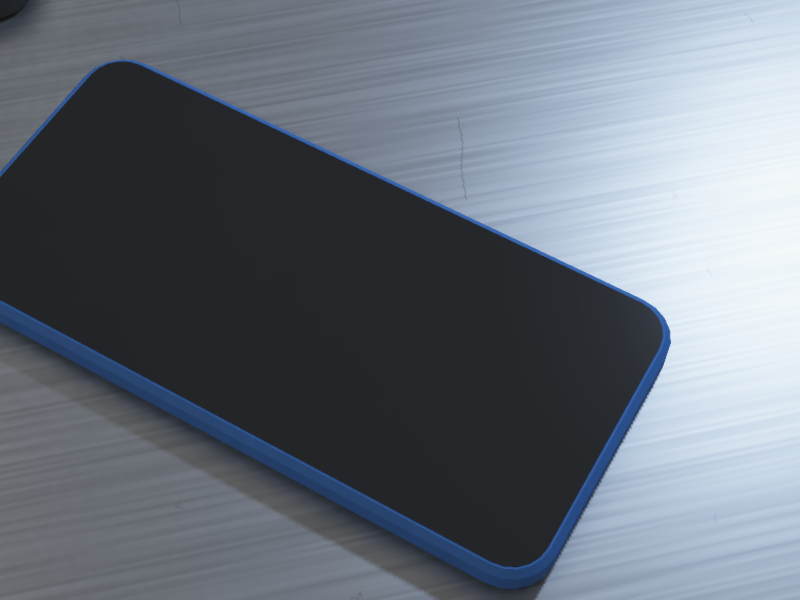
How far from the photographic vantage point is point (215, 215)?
35.0 centimetres

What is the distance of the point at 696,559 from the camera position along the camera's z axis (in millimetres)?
317

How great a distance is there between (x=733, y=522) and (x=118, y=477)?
0.128 m

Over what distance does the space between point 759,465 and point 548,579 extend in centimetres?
5.3

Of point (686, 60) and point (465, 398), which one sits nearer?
point (465, 398)

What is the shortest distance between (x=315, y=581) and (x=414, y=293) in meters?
0.067

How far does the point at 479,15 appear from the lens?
0.394 m

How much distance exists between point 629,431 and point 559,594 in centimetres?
4.1

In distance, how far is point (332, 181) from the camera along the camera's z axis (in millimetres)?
356

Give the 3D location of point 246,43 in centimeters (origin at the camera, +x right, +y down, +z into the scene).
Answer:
(-3.8, -6.4, 38.8)

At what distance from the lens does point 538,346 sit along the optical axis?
334 millimetres

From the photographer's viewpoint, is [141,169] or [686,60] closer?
[141,169]

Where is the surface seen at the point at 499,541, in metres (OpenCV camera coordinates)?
(0.020, 0.048, 0.310)

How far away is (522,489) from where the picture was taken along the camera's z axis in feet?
1.036

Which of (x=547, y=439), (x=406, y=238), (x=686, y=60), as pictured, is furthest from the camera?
(x=686, y=60)

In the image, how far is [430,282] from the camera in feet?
1.122

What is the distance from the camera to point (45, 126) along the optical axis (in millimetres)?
362
